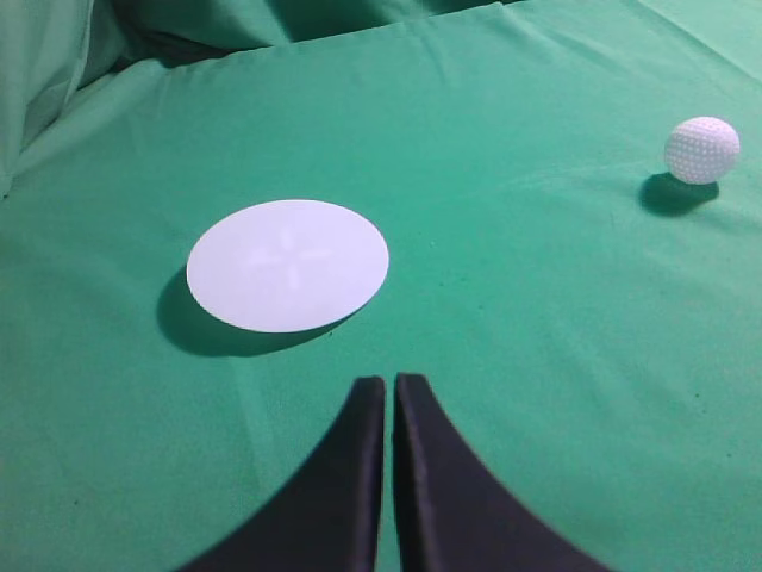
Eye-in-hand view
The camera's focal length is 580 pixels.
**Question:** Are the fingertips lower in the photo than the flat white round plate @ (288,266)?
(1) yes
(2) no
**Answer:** 1

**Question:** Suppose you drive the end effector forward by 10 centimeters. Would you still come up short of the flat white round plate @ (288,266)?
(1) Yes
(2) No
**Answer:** 1

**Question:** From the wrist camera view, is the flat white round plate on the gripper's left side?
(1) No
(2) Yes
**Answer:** 2

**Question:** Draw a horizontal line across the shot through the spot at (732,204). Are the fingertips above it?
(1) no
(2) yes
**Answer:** 1

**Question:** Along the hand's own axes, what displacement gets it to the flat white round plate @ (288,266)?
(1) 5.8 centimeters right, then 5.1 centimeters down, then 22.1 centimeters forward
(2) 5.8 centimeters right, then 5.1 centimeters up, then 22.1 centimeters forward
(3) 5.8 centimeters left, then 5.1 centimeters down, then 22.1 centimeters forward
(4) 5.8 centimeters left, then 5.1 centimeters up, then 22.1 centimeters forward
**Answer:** 3

